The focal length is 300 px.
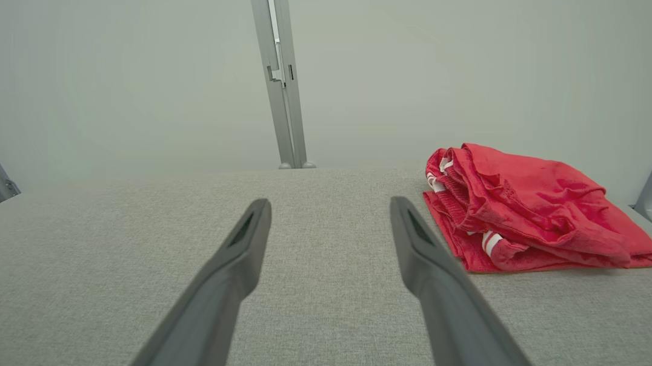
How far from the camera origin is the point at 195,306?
0.220 ft

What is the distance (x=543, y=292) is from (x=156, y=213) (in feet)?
1.550

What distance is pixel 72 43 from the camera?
73.2cm

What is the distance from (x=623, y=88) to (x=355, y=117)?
62.6 centimetres

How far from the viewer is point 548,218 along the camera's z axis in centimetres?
28.5

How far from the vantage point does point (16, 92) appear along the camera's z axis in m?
0.813

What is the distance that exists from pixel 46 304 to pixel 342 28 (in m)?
0.691

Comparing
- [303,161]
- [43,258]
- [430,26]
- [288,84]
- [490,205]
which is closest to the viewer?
[490,205]

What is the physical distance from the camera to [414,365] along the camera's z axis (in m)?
0.224

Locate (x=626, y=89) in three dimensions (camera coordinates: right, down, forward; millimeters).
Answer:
(703, -220, 678)

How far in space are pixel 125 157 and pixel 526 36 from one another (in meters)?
1.111

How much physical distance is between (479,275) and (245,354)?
0.735ft

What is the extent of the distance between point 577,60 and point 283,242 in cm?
77.3

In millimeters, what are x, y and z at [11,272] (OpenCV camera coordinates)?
(-385, 110, 340)

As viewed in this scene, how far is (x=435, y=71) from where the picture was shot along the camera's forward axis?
69.9 centimetres

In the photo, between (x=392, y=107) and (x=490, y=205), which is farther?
(x=392, y=107)

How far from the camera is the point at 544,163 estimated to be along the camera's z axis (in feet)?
1.125

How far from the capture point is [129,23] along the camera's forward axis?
69.9 cm

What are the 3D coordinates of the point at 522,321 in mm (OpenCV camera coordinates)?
(163, 115, 245)

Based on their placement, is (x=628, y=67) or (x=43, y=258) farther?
(x=628, y=67)

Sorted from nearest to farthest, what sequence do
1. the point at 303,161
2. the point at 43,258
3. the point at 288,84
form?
the point at 43,258, the point at 288,84, the point at 303,161

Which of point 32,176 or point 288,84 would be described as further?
point 32,176

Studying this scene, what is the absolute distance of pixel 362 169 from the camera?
50.6cm
